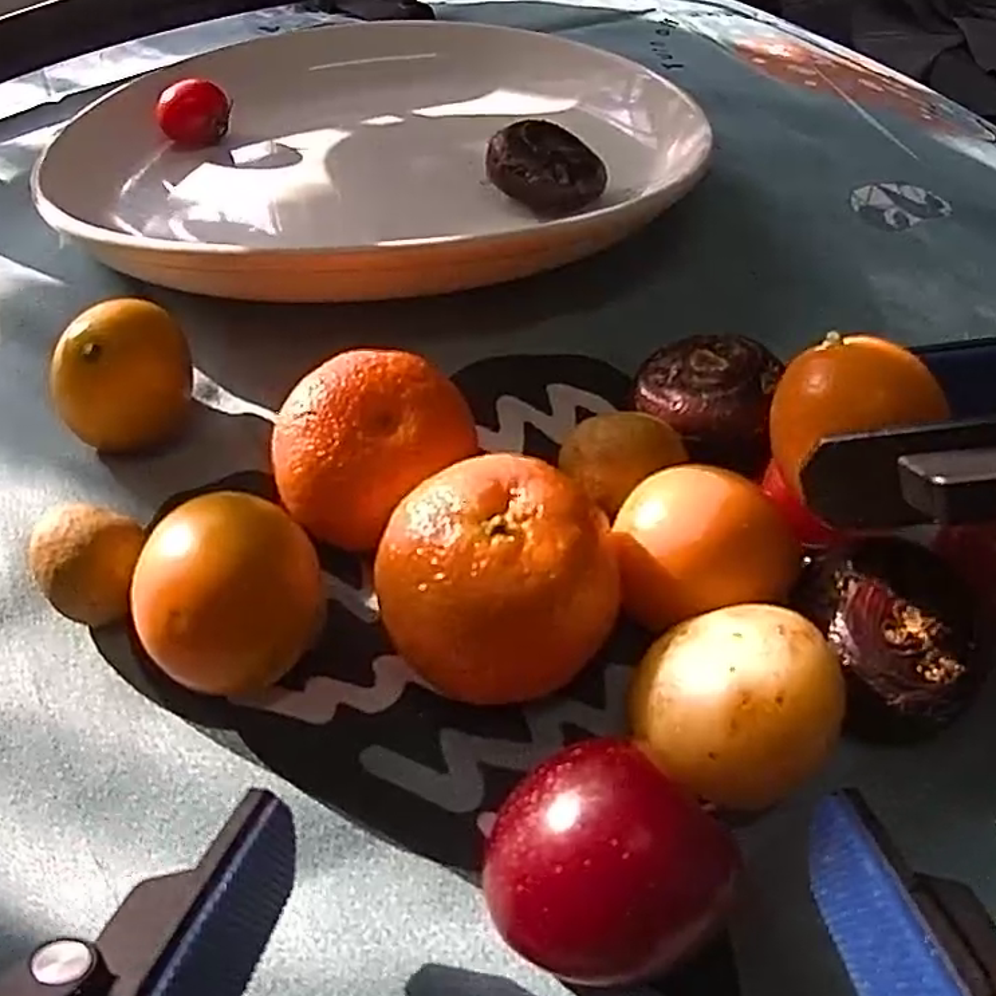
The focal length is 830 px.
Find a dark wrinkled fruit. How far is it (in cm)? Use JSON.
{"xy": [709, 385], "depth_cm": 19.4}
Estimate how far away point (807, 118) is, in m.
0.348
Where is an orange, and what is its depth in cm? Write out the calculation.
Position in the image: (493, 573)
Edges: (463, 461), (530, 700)
Size in pixels = sqrt((530 - 463)^2 + (700 - 461)^2) = 248 px
True size: about 4.4 cm
Distance from the camera = focal length * true size / size in pixels = 830 * 4.4 / 248 = 14.7 cm
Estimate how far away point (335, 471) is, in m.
0.160
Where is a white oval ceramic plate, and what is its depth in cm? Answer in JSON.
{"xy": [345, 185], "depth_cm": 27.6}
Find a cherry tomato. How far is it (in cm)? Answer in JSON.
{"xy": [196, 107], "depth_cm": 28.0}
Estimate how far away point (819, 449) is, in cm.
13.8
